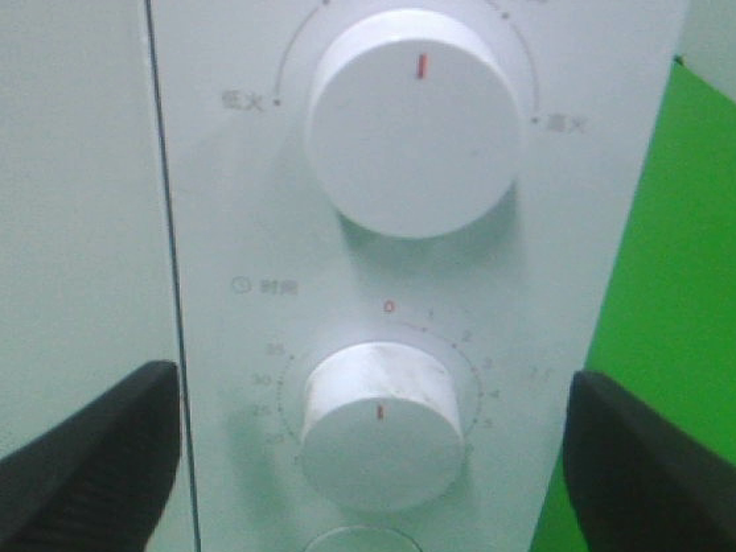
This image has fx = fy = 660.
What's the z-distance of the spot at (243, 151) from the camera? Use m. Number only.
0.123

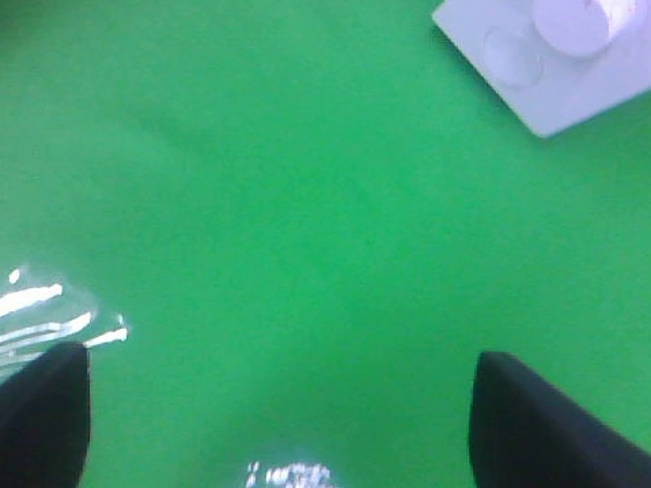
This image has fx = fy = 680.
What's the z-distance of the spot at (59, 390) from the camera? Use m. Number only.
0.099

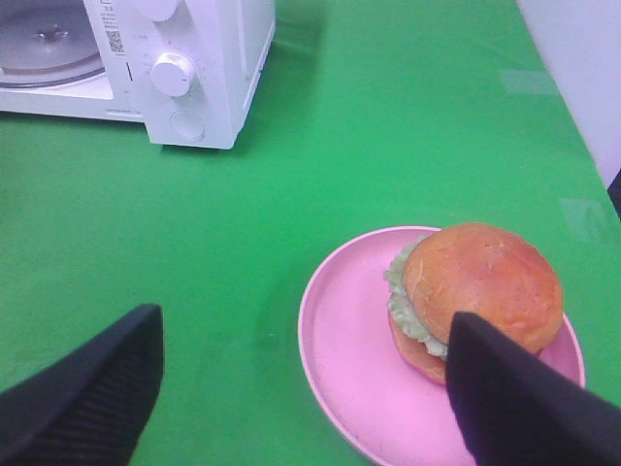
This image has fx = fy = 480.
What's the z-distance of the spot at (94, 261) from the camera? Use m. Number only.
0.438

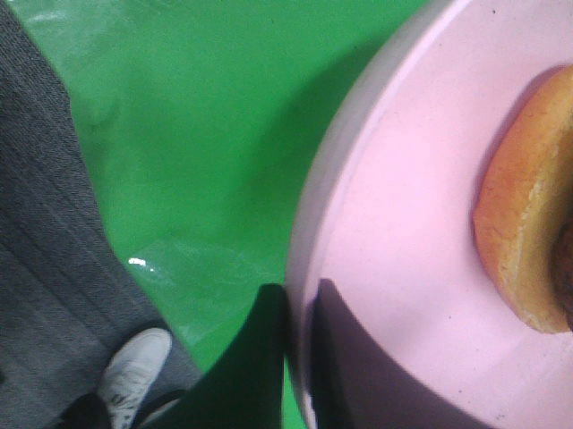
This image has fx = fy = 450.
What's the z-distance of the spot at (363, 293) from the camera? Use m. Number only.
0.136

